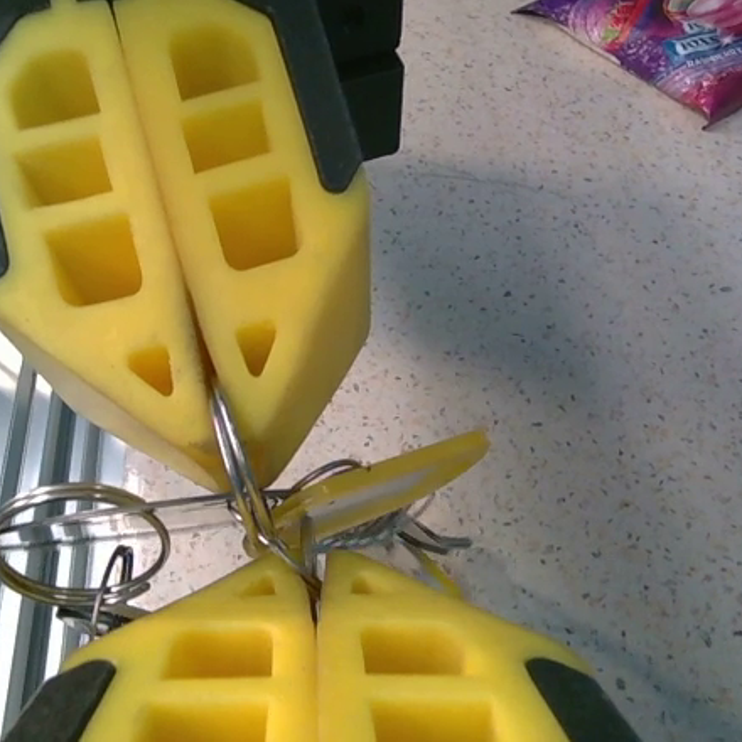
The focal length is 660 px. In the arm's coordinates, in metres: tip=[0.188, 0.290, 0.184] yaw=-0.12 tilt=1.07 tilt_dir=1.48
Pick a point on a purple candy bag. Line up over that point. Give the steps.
Purple candy bag: pixel (685, 26)
Spot straight below the gripper: (349, 719)
Offset right in the picture ≈ 0.219 m
Offset up in the picture ≈ 0.360 m
Picture right, in the arm's axes = (cos(yaw), sin(yaw)) = (cos(-0.12), sin(-0.12)) = (0.993, -0.120)
Picture up, in the arm's axes = (-sin(yaw), cos(yaw)) = (0.120, 0.993)
Move = offset right · picture right + offset up · picture up = 0.219 · (0.993, -0.120) + 0.360 · (0.120, 0.993) = (0.261, 0.331) m
Target = tip + move = (0.188, 0.290) + (0.261, 0.331) = (0.449, 0.621) m
Distance to move = √(0.261² + 0.331²) = 0.422 m
Already lined up (within 0.02 m)? 0.422 ≥ 0.02, so no
